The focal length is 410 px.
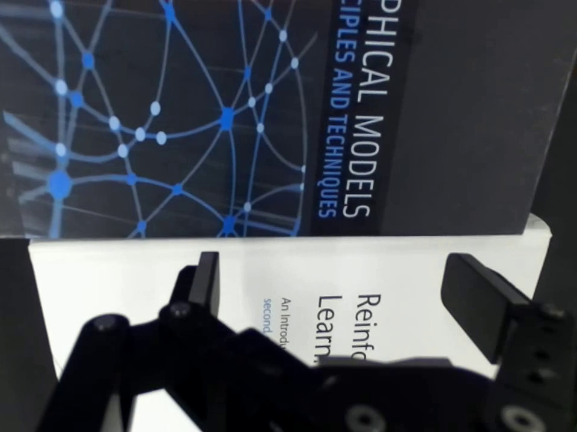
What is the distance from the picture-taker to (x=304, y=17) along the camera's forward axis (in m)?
0.14

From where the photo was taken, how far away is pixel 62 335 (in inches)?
7.25

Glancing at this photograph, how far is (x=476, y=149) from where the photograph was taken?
172 millimetres

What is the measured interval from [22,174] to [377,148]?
13.4 cm

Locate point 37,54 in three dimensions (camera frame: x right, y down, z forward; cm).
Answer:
(-8.4, -5.4, 13.1)

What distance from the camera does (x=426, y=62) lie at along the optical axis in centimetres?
15.6

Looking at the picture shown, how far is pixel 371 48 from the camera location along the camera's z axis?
150mm

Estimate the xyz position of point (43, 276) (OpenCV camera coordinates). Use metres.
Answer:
(-0.107, 0.026, 0.171)

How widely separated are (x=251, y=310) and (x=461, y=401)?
0.12m

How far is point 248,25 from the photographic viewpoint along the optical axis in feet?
0.46

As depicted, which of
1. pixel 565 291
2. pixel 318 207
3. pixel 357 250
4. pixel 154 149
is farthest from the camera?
pixel 565 291

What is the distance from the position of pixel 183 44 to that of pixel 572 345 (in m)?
0.14

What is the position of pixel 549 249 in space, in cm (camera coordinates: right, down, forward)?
(16.1, 2.1, 27.2)

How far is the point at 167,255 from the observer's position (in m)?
0.18

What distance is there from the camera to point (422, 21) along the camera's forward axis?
15.0 centimetres

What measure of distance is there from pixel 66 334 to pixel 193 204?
0.306ft

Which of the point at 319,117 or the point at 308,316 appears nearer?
the point at 319,117

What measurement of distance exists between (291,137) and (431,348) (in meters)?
0.14

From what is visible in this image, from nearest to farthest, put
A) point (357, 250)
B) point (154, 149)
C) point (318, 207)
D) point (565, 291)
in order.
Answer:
point (154, 149)
point (318, 207)
point (357, 250)
point (565, 291)

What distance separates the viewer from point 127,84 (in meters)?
0.14

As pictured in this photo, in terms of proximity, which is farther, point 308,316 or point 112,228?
point 308,316

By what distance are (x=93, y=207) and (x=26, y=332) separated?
0.409ft

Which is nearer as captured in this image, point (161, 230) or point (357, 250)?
point (161, 230)
